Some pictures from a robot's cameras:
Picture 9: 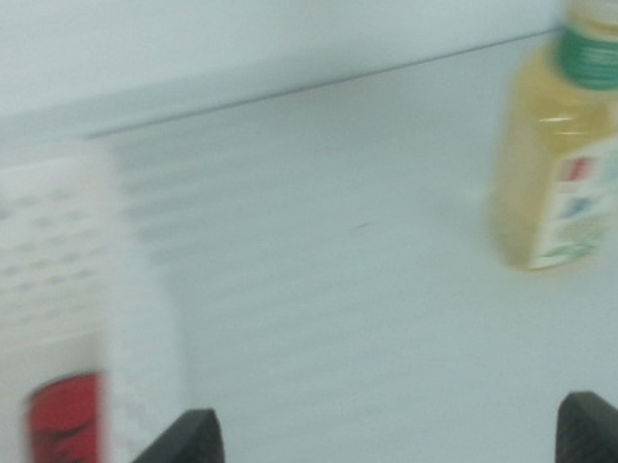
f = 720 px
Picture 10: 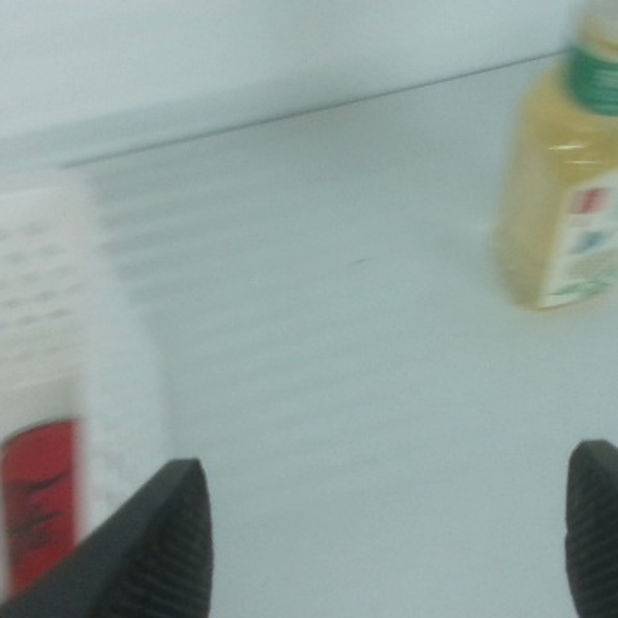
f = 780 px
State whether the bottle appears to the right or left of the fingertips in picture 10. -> Right.
